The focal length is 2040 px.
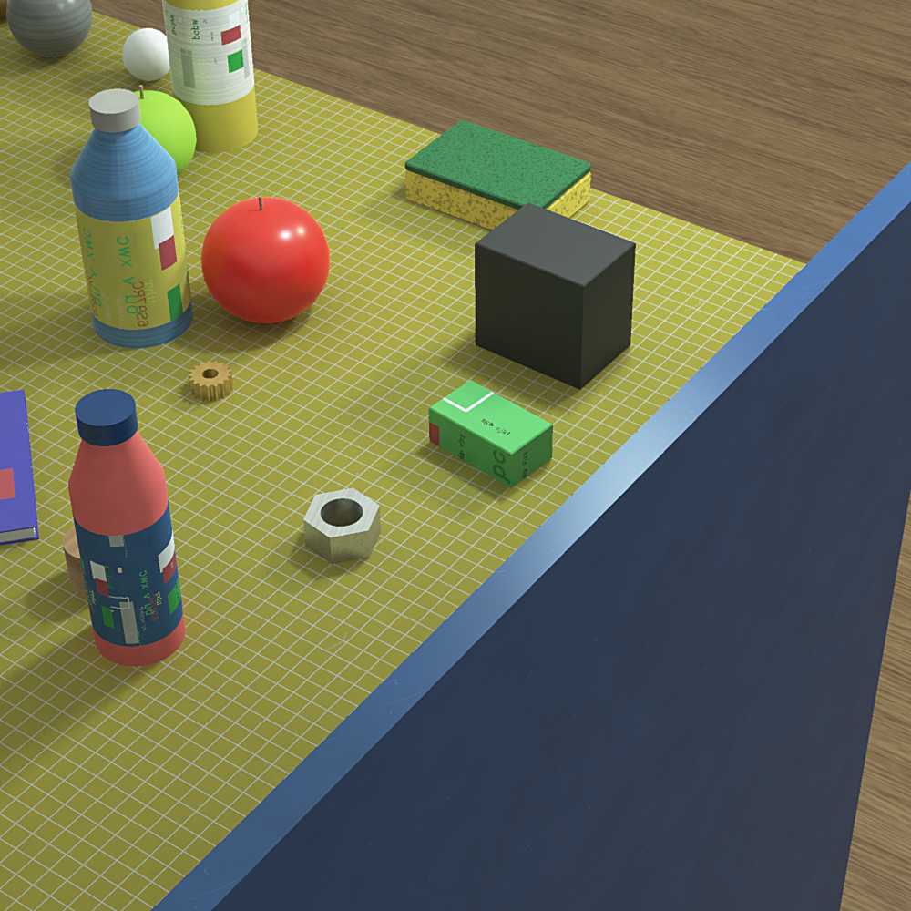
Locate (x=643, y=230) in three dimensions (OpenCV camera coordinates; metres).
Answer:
(0.131, -0.157, 1.420)

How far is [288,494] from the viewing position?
47.50 inches

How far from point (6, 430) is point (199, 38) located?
360 millimetres

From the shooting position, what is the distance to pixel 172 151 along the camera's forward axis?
1.439 metres

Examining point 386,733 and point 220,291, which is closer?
point 386,733

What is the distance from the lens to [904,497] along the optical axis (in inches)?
56.95

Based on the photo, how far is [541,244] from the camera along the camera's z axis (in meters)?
1.264

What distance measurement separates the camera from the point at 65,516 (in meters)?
1.194

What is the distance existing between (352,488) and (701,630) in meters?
0.219

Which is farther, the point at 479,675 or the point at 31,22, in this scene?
the point at 31,22

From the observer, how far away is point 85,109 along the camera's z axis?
1559 millimetres

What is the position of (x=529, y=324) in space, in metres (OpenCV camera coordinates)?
(0.046, -0.082, 1.276)

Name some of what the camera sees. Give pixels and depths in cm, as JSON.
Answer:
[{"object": "ball", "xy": [147, 55], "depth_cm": 156.4}]

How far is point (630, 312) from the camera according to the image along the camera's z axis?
4.256 ft

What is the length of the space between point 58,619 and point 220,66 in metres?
0.502

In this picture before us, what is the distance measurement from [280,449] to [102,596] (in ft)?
0.664

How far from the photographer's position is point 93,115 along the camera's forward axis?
4.062 ft

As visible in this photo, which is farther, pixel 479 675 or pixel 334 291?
pixel 334 291
